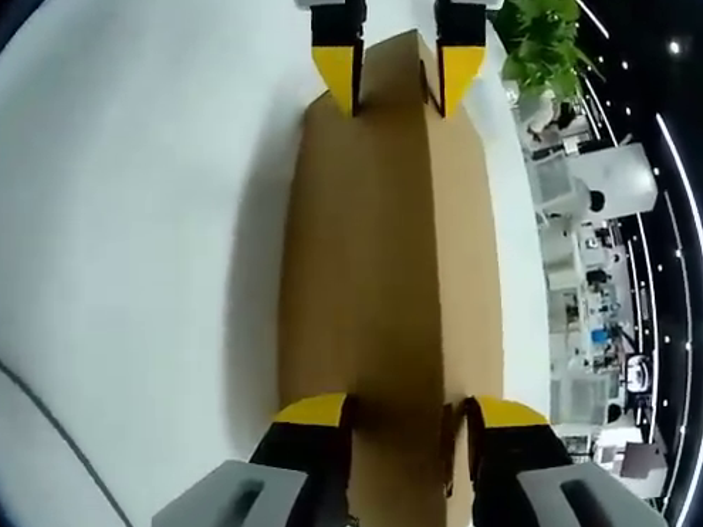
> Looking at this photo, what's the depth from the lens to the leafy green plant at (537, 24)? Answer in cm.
36.5 centimetres.
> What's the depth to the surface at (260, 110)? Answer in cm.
19.8 centimetres.
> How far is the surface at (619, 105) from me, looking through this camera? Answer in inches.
126.2 inches.
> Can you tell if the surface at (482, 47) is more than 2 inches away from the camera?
Yes.
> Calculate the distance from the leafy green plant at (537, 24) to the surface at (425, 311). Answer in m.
0.646 metres.
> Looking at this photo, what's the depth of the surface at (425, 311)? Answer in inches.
4.1 inches.
